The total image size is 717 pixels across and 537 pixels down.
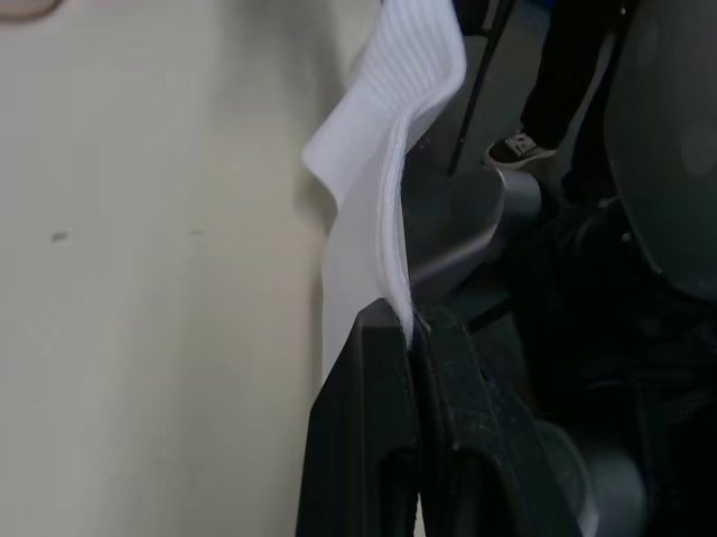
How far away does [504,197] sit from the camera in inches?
14.86

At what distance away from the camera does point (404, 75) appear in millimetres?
143

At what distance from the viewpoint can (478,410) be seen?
6.0 cm

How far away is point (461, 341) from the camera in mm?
72

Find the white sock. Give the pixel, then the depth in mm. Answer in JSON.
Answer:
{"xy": [387, 191], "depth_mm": 93}

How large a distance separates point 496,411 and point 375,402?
0.017 m

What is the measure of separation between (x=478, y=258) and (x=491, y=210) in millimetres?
45

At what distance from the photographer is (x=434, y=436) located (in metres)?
0.061

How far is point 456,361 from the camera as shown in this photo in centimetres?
6.8

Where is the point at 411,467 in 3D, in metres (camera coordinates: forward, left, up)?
(0.056, -0.007, -0.026)

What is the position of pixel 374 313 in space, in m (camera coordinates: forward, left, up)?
(0.079, -0.003, -0.008)

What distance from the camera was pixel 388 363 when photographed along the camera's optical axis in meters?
0.067

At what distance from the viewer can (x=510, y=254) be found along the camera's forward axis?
0.398 meters
